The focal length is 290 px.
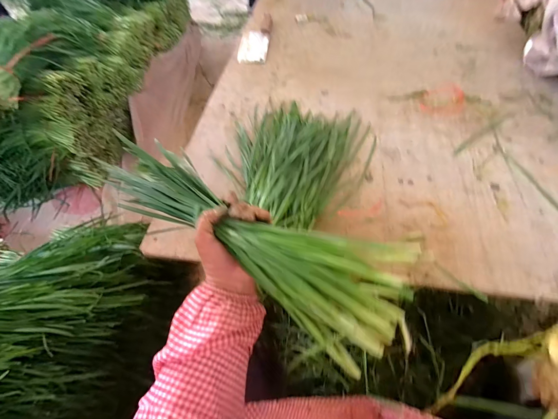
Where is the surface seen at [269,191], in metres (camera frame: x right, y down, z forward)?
(-0.017, -0.033, 0.524)

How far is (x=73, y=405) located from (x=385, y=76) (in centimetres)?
100.0

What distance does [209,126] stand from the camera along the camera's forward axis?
2.372 feet

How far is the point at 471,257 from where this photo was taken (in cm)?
49.0

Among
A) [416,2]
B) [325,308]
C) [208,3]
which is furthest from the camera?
[208,3]

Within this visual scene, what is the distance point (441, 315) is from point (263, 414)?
47.2cm

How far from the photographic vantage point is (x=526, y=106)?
0.68 m

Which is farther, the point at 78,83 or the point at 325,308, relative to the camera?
the point at 78,83

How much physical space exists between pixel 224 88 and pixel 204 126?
6.18 inches

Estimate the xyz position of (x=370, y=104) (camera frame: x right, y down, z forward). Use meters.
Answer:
(0.235, -0.267, 0.734)

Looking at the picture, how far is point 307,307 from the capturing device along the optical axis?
0.952 feet

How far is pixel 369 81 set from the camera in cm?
79.5

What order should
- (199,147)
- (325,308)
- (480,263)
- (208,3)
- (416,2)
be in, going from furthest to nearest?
1. (208,3)
2. (416,2)
3. (199,147)
4. (480,263)
5. (325,308)

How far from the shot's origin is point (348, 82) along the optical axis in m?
0.80

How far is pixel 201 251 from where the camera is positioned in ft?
1.09

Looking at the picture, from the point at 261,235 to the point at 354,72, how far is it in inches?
27.60

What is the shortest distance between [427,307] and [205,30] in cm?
195.6

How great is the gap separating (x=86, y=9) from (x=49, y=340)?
1.29 meters

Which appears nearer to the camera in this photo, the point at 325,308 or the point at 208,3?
the point at 325,308

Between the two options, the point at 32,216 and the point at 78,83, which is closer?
the point at 78,83

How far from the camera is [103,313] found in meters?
0.56

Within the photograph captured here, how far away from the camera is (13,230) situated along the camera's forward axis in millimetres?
1026

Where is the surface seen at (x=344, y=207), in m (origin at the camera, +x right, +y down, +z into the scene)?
(0.127, -0.004, 0.558)
